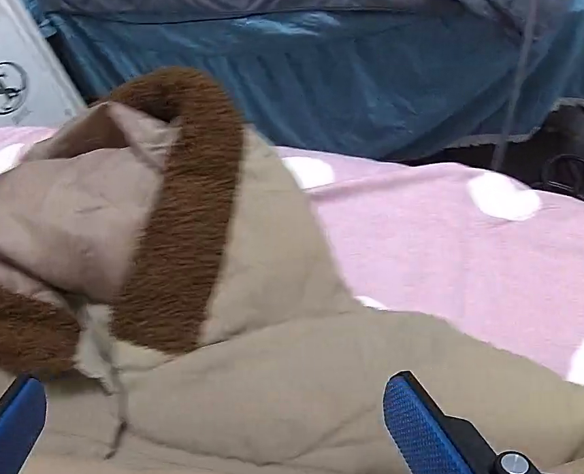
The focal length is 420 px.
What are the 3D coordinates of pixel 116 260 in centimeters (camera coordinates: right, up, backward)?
(-11.1, -1.4, -24.8)

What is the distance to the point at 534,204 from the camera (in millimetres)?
316

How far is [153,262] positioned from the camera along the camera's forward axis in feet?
0.791

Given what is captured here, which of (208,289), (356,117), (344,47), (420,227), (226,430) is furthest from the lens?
(356,117)

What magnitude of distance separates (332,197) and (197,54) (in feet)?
2.529

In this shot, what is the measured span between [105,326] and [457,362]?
8.06 inches

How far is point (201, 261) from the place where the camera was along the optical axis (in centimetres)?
24.6

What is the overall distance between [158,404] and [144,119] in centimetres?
19.8

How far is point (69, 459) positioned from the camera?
0.550 feet

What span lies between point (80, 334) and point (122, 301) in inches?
1.33

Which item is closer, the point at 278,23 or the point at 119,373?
the point at 119,373

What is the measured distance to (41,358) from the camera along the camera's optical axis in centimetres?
21.4

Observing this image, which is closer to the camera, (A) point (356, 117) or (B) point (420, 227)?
(B) point (420, 227)

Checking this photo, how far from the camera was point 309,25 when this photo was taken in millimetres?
683

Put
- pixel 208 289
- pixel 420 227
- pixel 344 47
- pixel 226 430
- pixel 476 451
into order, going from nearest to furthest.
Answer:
1. pixel 476 451
2. pixel 226 430
3. pixel 208 289
4. pixel 420 227
5. pixel 344 47

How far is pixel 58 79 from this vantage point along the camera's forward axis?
34.80 inches

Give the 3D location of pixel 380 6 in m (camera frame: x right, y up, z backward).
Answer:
(0.152, 0.354, -0.571)

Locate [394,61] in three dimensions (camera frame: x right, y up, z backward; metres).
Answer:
(0.185, 0.296, -0.658)

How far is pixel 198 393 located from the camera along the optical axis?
0.204m

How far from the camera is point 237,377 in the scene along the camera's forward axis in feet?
0.673

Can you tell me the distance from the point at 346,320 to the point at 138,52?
110.4 cm

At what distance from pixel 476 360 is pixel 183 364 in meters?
0.161

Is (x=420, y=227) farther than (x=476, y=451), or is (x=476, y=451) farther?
(x=420, y=227)
